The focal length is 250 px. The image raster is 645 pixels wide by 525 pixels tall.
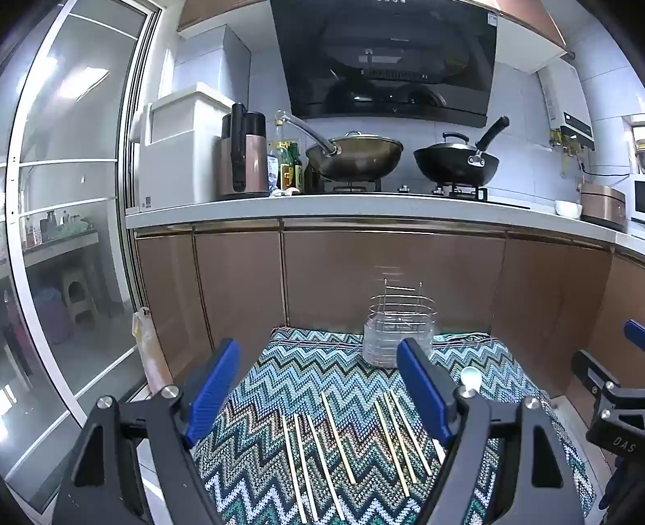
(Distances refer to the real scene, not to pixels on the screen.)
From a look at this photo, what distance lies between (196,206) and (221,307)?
0.286 metres

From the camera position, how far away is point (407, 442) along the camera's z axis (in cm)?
28.7

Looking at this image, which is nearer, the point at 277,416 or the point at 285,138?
the point at 277,416

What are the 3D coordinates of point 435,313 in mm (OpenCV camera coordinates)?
(284, 126, 573)

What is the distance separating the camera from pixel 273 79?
0.976 metres

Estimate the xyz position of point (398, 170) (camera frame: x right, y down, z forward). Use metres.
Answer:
(0.335, -0.411, 1.024)

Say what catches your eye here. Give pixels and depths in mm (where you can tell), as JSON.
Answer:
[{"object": "zigzag-patterned cloth", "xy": [314, 377], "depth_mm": 448}, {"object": "glass sliding door", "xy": [65, 243]}, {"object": "wire utensil holder", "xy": [398, 328]}]

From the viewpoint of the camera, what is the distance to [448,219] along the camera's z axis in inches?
20.14

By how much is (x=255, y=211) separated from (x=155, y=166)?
1.221 ft

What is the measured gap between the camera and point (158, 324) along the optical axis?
0.723 metres

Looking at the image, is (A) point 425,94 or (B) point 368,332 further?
(A) point 425,94

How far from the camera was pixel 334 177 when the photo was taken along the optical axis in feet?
2.600

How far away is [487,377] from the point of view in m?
0.391

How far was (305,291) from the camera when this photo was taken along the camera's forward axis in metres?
0.610

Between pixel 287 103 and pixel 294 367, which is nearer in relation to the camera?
pixel 294 367

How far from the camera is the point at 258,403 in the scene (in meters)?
0.373

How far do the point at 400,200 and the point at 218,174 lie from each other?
0.511m

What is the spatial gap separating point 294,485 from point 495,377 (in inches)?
16.91
